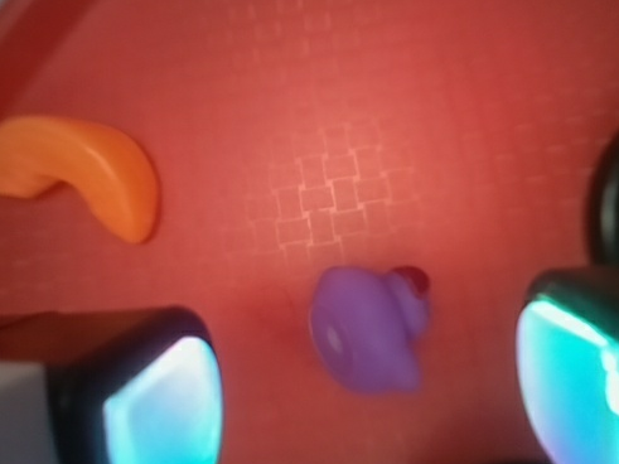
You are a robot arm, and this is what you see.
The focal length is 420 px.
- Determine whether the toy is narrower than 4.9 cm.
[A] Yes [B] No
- A
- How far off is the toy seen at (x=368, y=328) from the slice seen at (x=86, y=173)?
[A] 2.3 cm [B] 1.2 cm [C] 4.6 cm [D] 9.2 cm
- D
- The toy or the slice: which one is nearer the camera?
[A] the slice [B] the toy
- B
